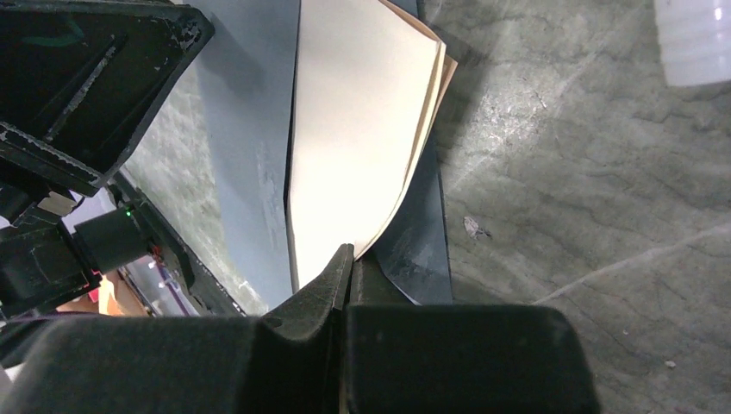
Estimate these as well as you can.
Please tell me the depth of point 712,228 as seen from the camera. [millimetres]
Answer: It's about 70 millimetres away.
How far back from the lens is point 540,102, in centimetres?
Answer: I'd estimate 8.3 centimetres.
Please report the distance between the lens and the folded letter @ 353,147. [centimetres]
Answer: Approximately 13.3 centimetres.
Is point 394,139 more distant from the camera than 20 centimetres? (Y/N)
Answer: N
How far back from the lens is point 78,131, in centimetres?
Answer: Roughly 13.3 centimetres from the viewpoint.
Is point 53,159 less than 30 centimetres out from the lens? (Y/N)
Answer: Y
